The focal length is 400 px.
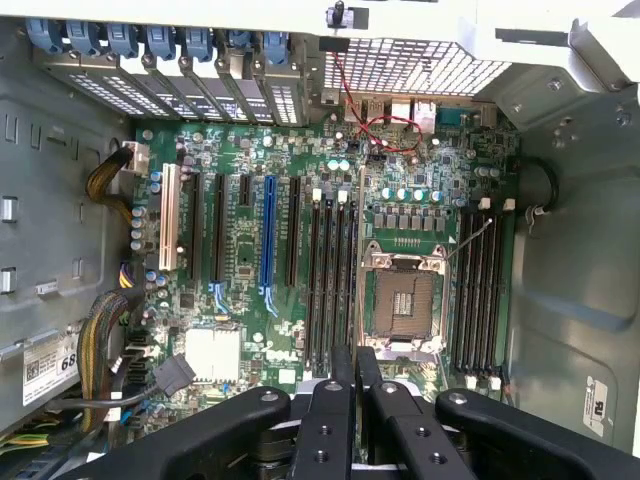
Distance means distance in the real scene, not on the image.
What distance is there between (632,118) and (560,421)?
0.196 metres

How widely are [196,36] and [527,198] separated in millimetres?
267

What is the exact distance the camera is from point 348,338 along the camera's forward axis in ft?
1.084

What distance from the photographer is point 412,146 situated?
32.6 cm

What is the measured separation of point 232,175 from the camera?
325 millimetres

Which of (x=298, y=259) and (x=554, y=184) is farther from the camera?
(x=298, y=259)

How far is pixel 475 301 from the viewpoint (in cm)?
33.3

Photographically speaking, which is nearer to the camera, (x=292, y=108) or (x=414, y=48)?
(x=414, y=48)

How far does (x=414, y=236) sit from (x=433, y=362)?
107 millimetres

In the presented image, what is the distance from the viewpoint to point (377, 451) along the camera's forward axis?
0.101 m

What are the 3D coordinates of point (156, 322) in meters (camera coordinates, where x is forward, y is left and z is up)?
(0.329, 0.137, -0.065)

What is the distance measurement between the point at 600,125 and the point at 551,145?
5.0cm

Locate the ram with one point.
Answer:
[359,300]

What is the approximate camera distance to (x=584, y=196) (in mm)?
249

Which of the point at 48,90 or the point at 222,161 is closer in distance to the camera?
the point at 48,90

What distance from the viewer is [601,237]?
234 mm

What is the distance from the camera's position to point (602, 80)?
198 mm

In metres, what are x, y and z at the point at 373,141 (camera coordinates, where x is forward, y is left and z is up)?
(0.315, -0.043, 0.083)

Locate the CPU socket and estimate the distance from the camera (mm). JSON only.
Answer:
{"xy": [408, 300], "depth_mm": 331}
